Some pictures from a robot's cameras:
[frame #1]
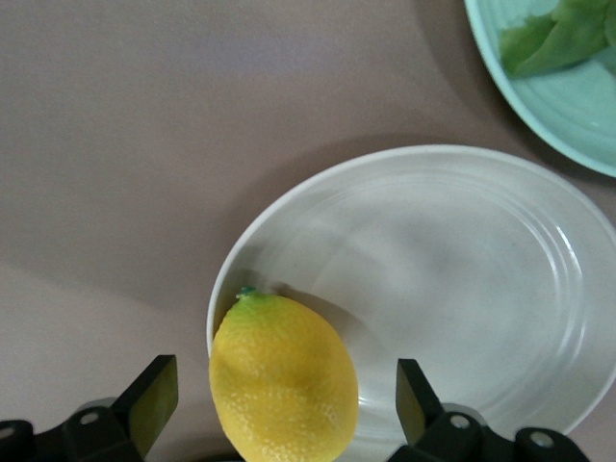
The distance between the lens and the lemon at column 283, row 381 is 14.5 cm.
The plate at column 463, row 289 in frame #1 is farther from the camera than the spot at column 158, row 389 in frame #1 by 5.2 cm.
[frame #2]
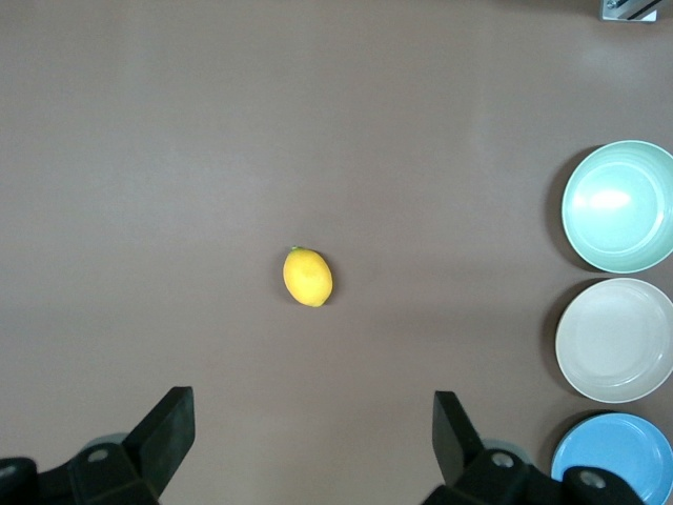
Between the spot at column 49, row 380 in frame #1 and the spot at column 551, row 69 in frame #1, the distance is 31.1 cm.
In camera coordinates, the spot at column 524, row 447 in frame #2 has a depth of 65.6 cm.
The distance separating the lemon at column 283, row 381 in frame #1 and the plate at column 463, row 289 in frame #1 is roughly 10.0 cm.
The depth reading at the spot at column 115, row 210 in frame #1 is 18.4 cm.
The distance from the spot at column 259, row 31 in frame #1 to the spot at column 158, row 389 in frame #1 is 14.4 cm.
